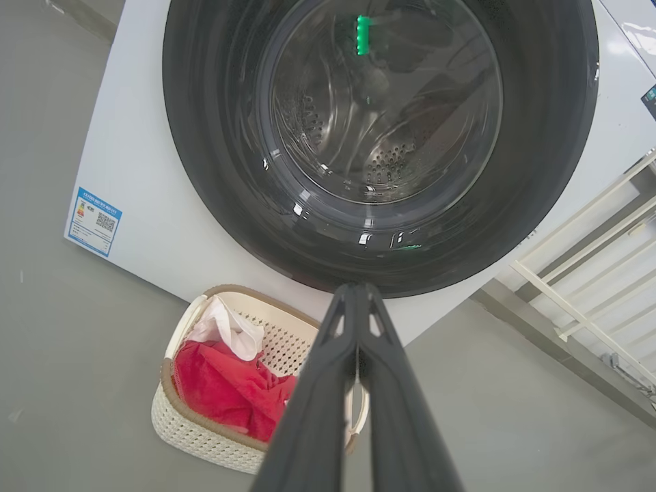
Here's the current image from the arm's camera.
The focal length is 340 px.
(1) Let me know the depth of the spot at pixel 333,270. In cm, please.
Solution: The spot at pixel 333,270 sits about 48.2 cm away.
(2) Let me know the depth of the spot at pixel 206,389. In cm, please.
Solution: The spot at pixel 206,389 sits about 45.4 cm away.
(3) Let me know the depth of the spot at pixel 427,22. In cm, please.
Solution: The spot at pixel 427,22 sits about 34.8 cm away.
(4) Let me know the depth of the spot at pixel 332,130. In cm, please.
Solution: The spot at pixel 332,130 sits about 45.7 cm away.
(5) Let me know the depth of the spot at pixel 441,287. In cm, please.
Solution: The spot at pixel 441,287 sits about 47.0 cm away.
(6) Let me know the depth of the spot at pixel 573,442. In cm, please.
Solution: The spot at pixel 573,442 sits about 108.0 cm away.
